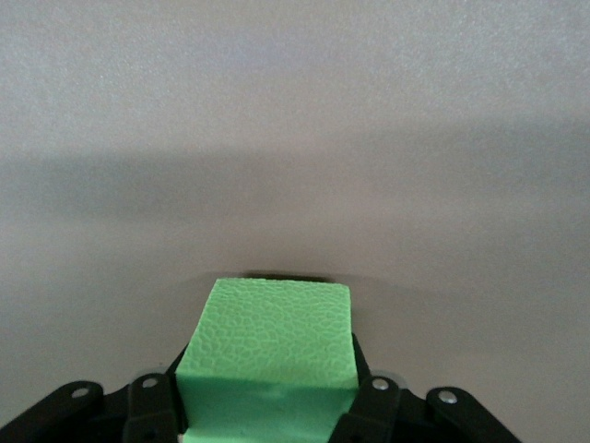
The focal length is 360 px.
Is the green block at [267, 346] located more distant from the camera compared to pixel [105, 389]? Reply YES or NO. NO.
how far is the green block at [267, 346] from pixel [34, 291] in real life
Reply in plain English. About 14.0cm.
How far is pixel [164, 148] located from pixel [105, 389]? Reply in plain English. They're about 14.4cm apart.
